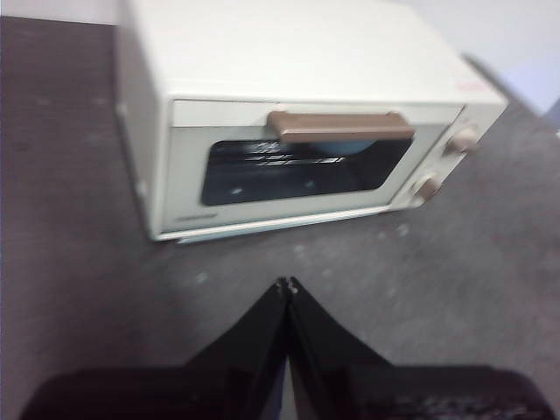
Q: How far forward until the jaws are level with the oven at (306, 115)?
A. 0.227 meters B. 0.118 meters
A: A
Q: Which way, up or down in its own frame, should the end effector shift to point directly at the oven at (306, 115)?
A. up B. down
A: A
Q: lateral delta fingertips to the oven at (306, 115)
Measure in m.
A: Right by 0.016 meters
